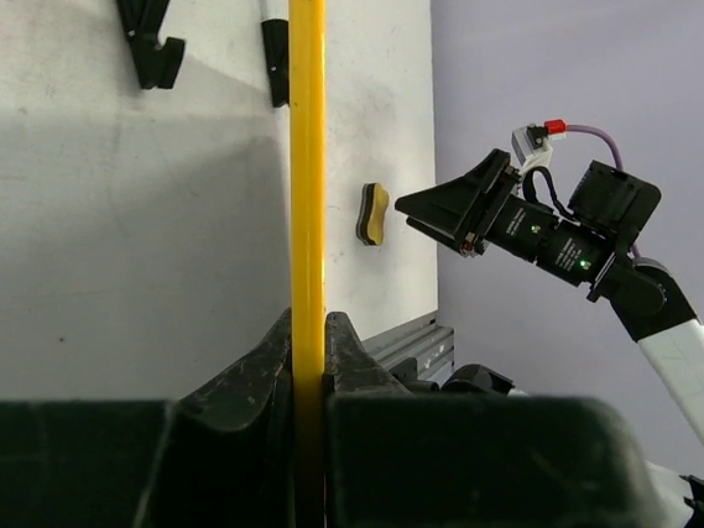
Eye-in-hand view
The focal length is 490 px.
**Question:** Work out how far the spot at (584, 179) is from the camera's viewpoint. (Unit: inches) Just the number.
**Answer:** 18.9

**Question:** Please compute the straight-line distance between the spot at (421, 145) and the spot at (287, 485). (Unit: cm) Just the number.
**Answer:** 72.4

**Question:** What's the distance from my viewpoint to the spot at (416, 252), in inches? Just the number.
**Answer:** 29.3

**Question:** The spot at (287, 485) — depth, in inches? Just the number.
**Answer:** 3.4

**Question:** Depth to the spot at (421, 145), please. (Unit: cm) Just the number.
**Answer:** 76.4

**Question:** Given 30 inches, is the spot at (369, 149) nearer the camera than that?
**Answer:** yes

